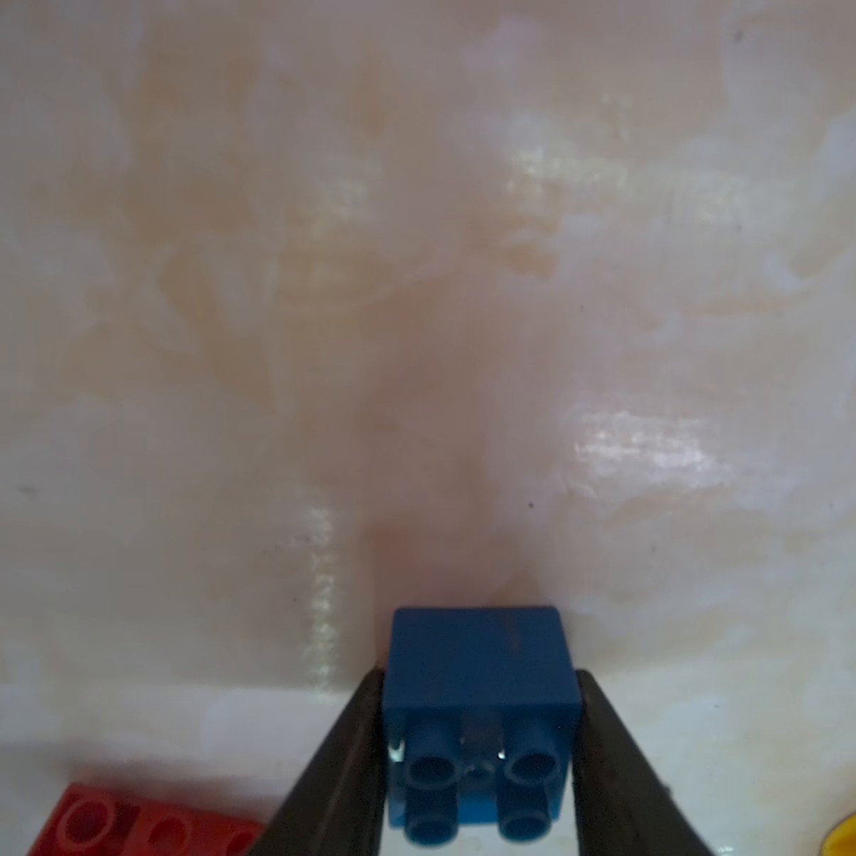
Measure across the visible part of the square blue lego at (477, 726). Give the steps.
True span ≈ 3.1 cm
Edge pixels: (384, 727), (576, 725)
Apparent span = √((576 - 384)² + (727 - 725)²) = 192 px
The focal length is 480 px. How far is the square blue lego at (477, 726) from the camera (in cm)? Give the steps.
Depth = focal length × true span / apparent span = 480 × 3.1 / 192 = 7.8 cm
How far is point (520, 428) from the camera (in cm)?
7.7
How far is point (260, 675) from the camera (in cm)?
9.7
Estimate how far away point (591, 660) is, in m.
0.101
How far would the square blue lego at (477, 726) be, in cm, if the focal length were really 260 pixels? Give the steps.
Depth = focal length × true span / apparent span = 260 × 3.1 / 192 = 4.2 cm
